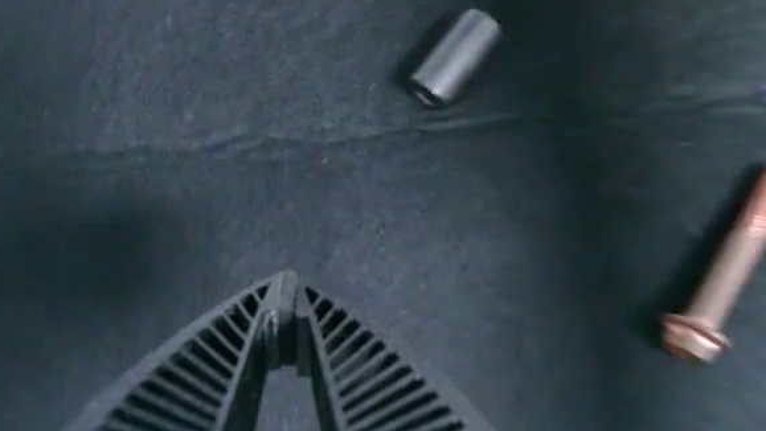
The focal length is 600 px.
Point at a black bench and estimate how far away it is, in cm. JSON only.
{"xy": [78, 102], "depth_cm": 22.9}
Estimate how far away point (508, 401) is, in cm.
20.0
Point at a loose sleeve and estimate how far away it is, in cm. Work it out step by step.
Pixel: (457, 60)
Edge pixels: (422, 101), (488, 14)
Size in pixels = sqrt((488 - 422)^2 + (101 - 14)^2) = 109 px
True size: about 3.9 cm
Distance from the camera = focal length * true size / size in pixels = 600 * 3.9 / 109 = 21.5 cm
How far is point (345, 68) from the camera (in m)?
0.224
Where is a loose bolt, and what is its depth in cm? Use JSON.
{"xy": [719, 288], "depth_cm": 19.9}
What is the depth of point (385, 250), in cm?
21.2
